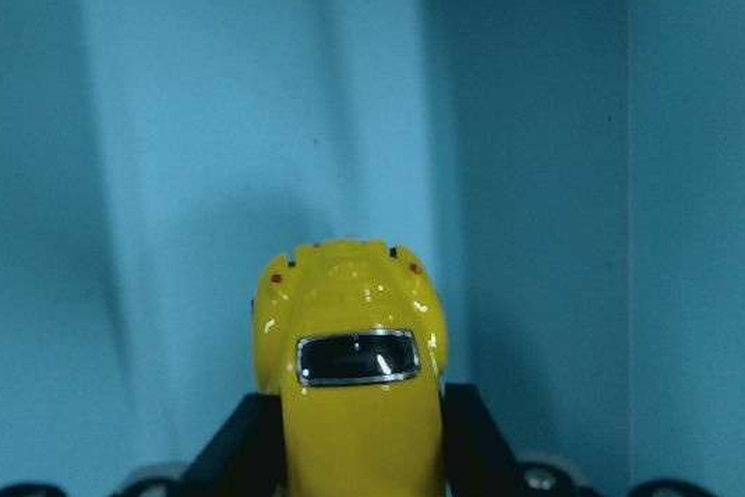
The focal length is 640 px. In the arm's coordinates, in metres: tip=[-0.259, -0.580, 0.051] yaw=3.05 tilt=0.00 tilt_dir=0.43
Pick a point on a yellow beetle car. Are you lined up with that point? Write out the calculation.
Yellow beetle car: pixel (350, 341)
Spot straight below the gripper: (354, 426)
Error right in the picture ≈ -0.002 m
Error up in the picture ≈ 0.026 m
Picture right, in the arm's axes = (cos(yaw), sin(yaw)) = (cos(3.05), sin(3.05)) = (-0.996, 0.091)
Picture up, in the arm's axes = (-sin(yaw), cos(yaw)) = (-0.091, -0.996)
Move = error right × picture right + error up × picture up = -0.002 × (-0.996, 0.091) + 0.026 × (-0.091, -0.996) = (0.000, -0.026) m
New position = tip + move = (-0.259, -0.580) + (0.000, -0.026) = (-0.259, -0.606) m
Length of the move = √(0.000² + (-0.026)²) = 0.026 m
Lined up (within 0.02 m)? 0.026 ≥ 0.02, so no
